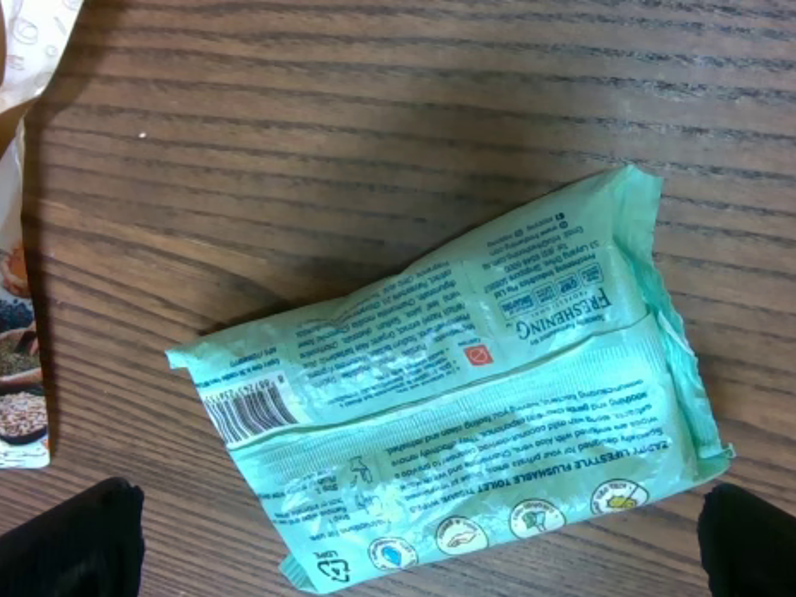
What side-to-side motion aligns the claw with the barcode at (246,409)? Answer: Left: 4.6 centimetres.
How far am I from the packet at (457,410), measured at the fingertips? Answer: Approx. 3.4 centimetres.
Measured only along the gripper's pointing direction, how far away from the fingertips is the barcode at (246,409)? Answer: Approx. 4.1 centimetres.
